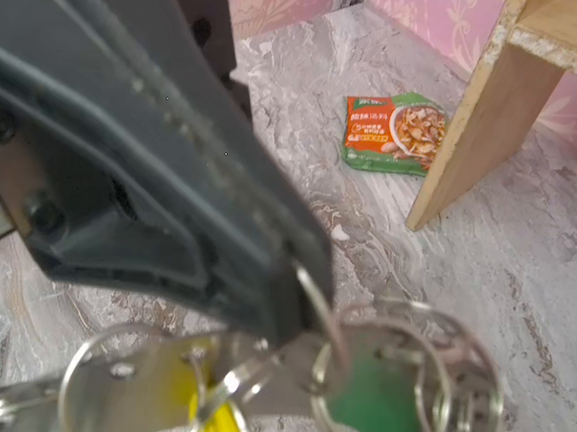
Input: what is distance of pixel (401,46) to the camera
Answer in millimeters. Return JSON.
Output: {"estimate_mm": 819}
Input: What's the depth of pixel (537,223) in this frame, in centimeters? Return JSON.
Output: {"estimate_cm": 59.7}
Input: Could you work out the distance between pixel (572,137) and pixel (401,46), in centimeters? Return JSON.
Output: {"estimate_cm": 25.7}
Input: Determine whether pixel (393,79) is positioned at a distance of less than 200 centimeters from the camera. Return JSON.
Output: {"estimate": true}
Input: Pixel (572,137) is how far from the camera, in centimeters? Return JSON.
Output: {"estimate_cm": 71.9}
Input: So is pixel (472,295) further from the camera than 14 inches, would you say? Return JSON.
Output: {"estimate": true}
